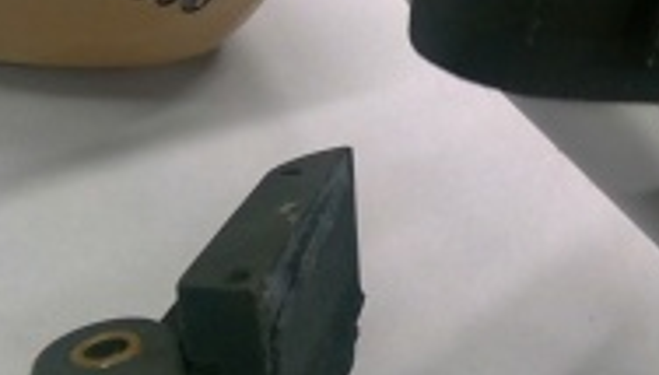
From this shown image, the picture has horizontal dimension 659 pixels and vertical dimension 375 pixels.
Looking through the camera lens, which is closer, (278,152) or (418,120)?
(278,152)

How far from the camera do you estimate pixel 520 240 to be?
206 millimetres

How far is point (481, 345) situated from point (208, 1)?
0.321 feet

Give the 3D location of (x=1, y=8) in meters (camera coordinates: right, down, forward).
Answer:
(-0.053, -0.030, 0.140)

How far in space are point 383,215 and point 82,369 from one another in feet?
0.397

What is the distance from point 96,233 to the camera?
0.494 ft

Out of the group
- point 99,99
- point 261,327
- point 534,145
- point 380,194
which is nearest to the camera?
point 261,327

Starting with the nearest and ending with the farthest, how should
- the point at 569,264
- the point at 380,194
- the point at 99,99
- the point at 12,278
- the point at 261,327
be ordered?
the point at 261,327 < the point at 12,278 < the point at 99,99 < the point at 380,194 < the point at 569,264

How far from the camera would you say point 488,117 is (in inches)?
8.99

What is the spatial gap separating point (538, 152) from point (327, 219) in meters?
0.154

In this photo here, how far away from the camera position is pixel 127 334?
76 mm

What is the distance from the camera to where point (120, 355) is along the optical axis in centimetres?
7.3

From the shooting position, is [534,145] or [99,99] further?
[534,145]

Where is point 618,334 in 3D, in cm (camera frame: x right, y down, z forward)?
(8.2, 4.2, 20.5)

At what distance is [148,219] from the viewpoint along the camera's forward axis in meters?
0.157

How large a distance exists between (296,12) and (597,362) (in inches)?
4.89

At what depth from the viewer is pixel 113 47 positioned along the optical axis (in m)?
0.155

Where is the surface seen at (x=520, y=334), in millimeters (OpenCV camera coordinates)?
(48, 38, 188)

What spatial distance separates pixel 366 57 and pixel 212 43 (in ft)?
0.178

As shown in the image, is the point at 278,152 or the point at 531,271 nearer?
the point at 278,152

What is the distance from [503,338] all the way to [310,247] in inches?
4.43

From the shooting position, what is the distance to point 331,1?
219 mm

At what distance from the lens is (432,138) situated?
21.0 cm
